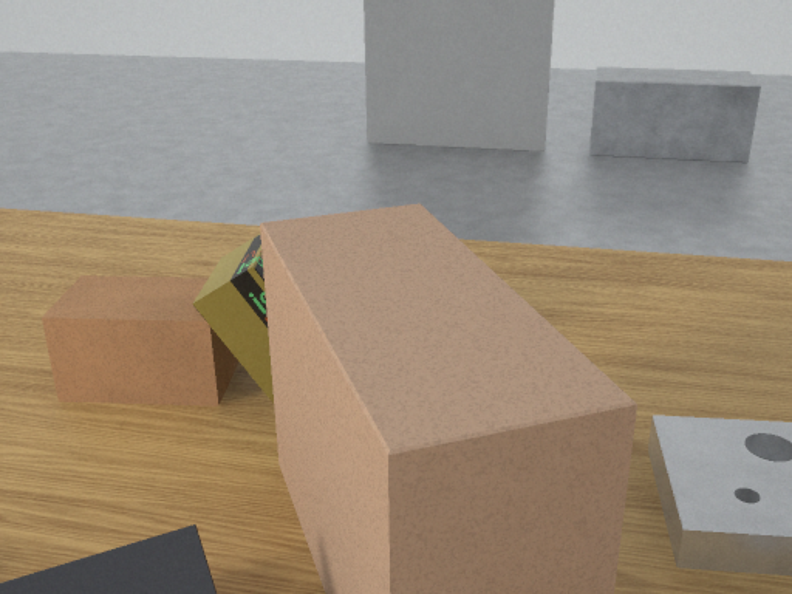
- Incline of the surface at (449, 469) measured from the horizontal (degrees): 90
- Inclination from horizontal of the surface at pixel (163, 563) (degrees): 29
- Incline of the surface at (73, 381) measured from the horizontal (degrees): 90
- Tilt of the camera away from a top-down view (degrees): 65
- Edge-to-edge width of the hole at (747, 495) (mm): 10
